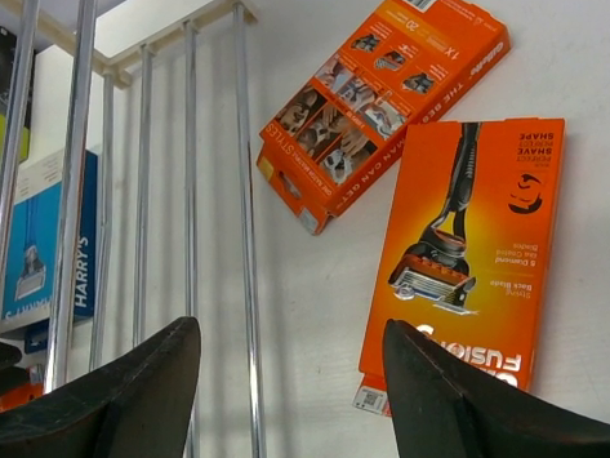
the point at (76, 89) camera range: 0.270 m.
point-to-point distance the point at (195, 450)–the point at (80, 152): 0.241 m.
distance between the point at (257, 308) and the point at (569, 421): 0.327 m.
distance from the point at (76, 89) to the point at (66, 169): 0.047 m.
estimated depth of the point at (386, 226): 0.367 m.
